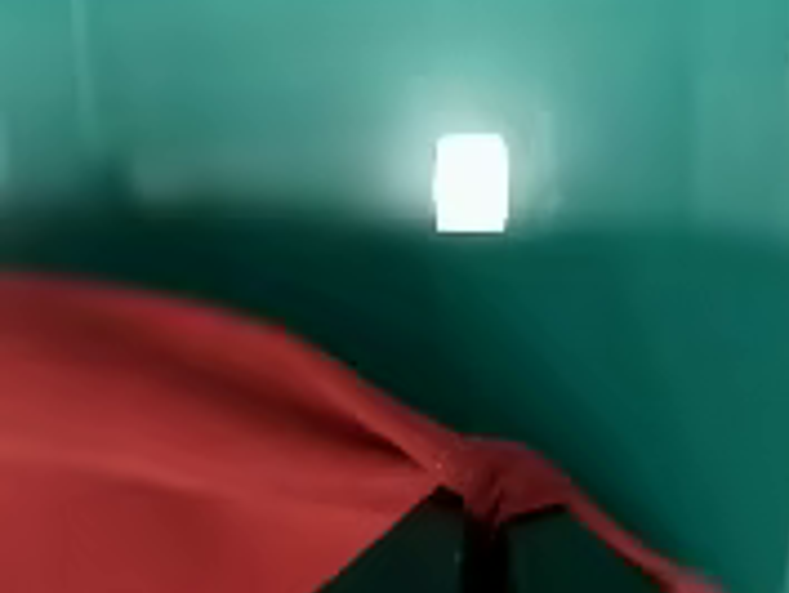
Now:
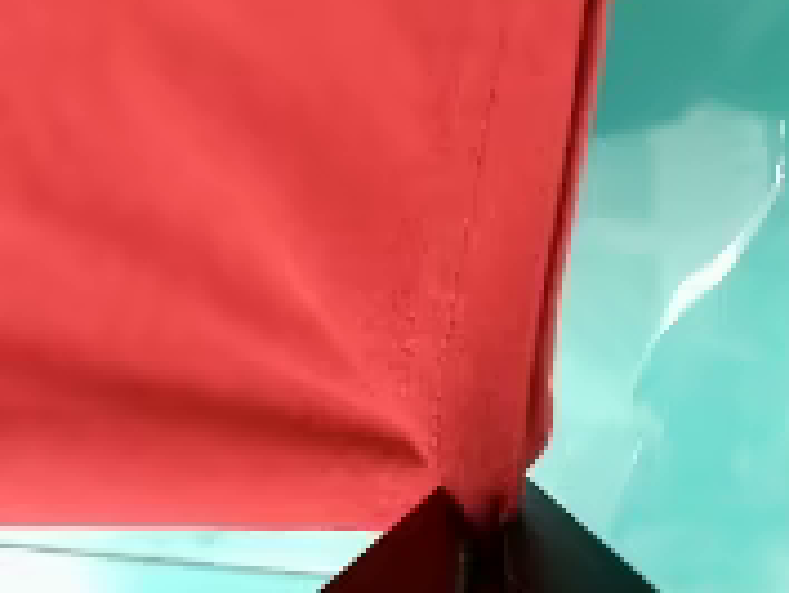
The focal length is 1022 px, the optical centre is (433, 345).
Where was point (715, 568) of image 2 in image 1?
out of view
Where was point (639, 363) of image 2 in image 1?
out of view
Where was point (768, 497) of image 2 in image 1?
out of view
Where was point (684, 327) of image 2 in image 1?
out of view
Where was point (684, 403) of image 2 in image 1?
out of view
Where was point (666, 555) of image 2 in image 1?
out of view
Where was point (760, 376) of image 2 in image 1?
out of view
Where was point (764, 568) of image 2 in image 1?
out of view
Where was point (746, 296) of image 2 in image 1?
out of view
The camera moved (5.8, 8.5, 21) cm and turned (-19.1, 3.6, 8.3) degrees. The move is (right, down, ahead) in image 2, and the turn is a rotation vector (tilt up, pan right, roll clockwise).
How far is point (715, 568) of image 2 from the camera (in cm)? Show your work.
Match in image 1: out of view, so can't triangulate
Depth ≈ 30.7 cm
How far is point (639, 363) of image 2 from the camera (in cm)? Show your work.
Match in image 1: out of view, so can't triangulate
Depth ≈ 27.8 cm
